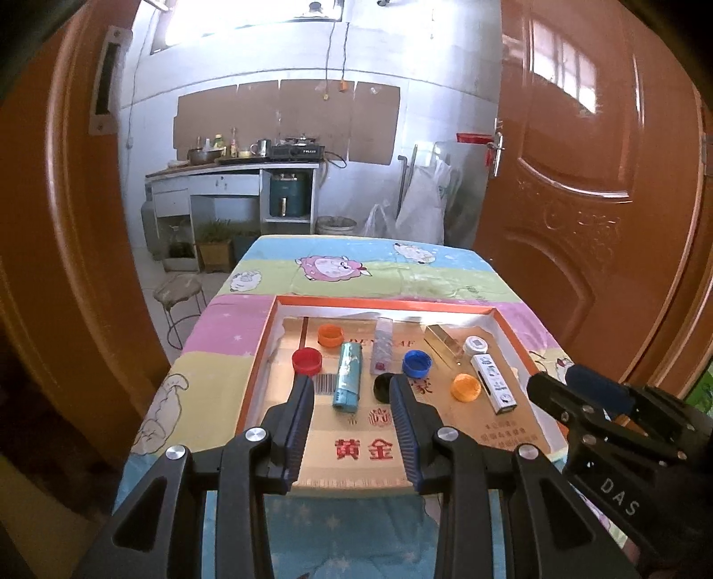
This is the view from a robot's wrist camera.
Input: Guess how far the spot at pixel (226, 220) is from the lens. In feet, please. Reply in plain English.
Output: The depth at the spot at pixel (226, 220) is 5.9ft.
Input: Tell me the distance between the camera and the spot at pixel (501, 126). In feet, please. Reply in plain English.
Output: The camera sees the spot at pixel (501, 126) at a depth of 2.5ft.
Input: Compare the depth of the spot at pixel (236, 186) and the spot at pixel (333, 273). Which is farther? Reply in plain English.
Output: For the spot at pixel (236, 186) versus the spot at pixel (333, 273), the deeper object is the spot at pixel (236, 186).
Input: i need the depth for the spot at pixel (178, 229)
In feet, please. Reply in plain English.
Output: The spot at pixel (178, 229) is at a depth of 5.3ft.
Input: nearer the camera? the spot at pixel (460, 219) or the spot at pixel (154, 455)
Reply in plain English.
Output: The spot at pixel (460, 219) and the spot at pixel (154, 455) differ in depth, and the closer of them is the spot at pixel (154, 455).
